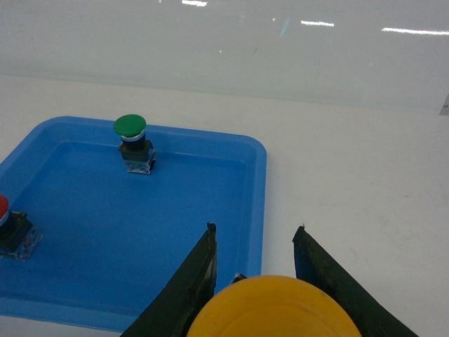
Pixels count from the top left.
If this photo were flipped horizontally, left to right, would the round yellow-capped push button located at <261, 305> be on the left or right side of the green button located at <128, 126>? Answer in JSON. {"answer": "left"}
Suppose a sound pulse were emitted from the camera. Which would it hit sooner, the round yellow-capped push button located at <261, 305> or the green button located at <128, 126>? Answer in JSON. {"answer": "the round yellow-capped push button"}
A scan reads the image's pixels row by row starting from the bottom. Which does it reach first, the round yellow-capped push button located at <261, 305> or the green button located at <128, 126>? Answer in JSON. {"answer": "the round yellow-capped push button"}
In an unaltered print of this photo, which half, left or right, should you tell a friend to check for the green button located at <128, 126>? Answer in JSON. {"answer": "left"}
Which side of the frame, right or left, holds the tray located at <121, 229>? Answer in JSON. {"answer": "left"}
